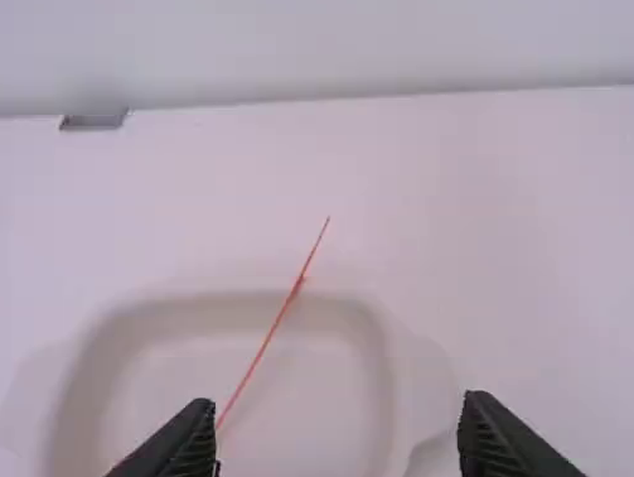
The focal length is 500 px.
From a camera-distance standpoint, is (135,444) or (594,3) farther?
(594,3)

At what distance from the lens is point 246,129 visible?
0.490 m

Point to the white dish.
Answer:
(419, 369)

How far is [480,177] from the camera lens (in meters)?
0.422

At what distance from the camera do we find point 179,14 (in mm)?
469

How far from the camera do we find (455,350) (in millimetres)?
314

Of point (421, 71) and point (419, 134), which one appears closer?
point (419, 134)

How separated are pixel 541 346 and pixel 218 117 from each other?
1.202 ft

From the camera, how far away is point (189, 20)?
47.3cm

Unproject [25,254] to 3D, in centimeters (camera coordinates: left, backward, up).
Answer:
(22.9, -39.8, -1.3)

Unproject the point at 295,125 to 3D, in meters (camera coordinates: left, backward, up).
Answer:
(0.021, -0.490, 0.111)

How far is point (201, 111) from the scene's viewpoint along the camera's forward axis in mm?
517

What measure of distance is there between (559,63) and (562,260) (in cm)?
25.5

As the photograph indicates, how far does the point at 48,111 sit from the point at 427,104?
0.406 meters

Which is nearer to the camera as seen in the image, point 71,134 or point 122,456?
point 122,456

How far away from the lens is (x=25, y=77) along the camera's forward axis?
51.7cm

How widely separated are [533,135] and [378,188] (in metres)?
0.163

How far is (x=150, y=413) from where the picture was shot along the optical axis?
0.299 m
